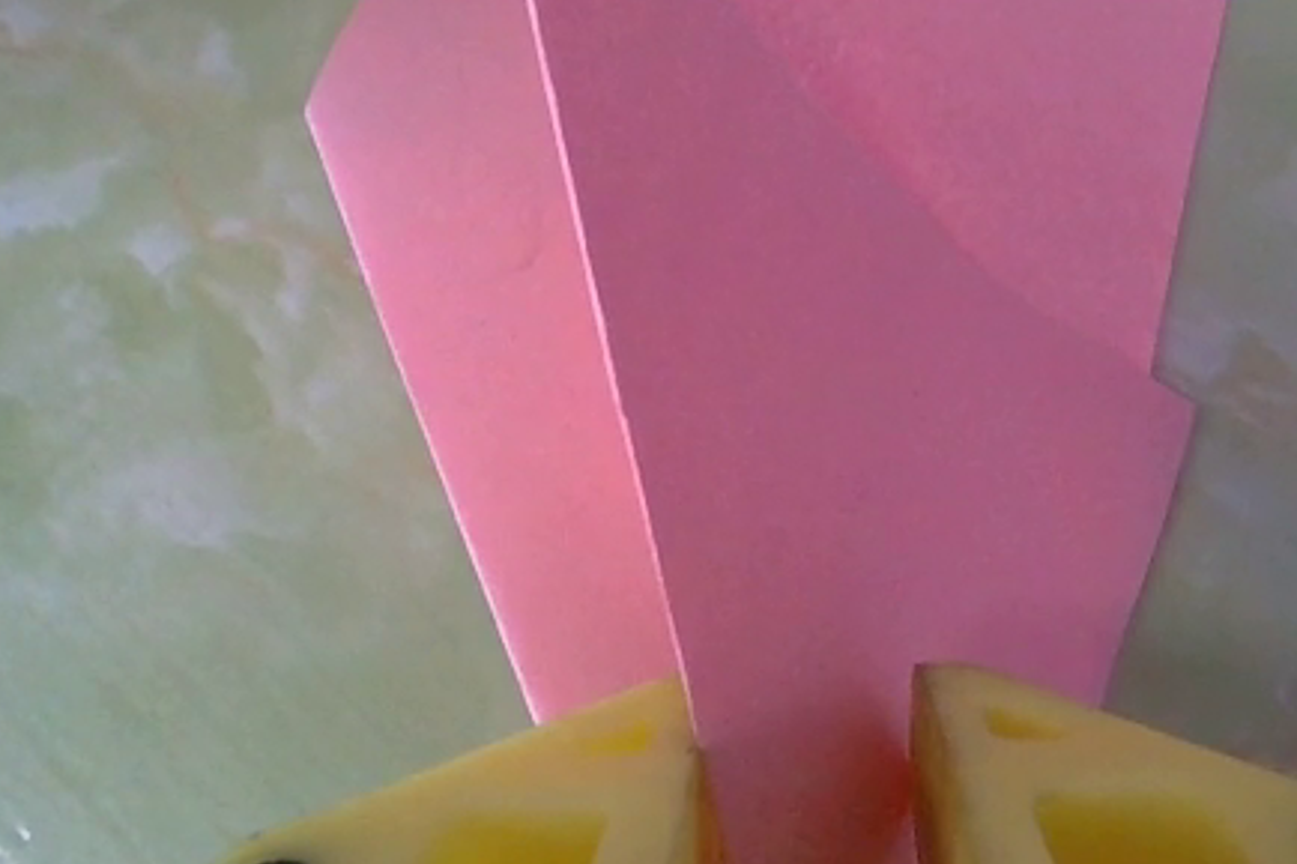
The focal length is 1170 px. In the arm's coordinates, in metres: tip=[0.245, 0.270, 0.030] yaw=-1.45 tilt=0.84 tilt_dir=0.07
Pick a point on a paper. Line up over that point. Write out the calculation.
Paper: pixel (850, 147)
Spot straight below the gripper: (819, 724)
Error right in the image ≈ 0.006 m
Error up in the image ≈ 0.060 m
Image right, in the arm's axes = (cos(yaw), sin(yaw)) = (cos(-1.45), sin(-1.45)) = (0.121, -0.993)
Image up, in the arm's axes = (-sin(yaw), cos(yaw)) = (0.993, 0.121)
Move = error right * image right + error up * image up = 0.006 * (0.121, -0.993) + 0.060 * (0.993, 0.121) = (0.060, 0.001) m
Target = tip + move = (0.245, 0.270) + (0.060, 0.001) = (0.305, 0.271) m
Length of the move = sqrt(0.060^2 + 0.001^2) = 0.060 m
Lined up to begin with (within 0.02 m)? 0.060 >= 0.02, so no
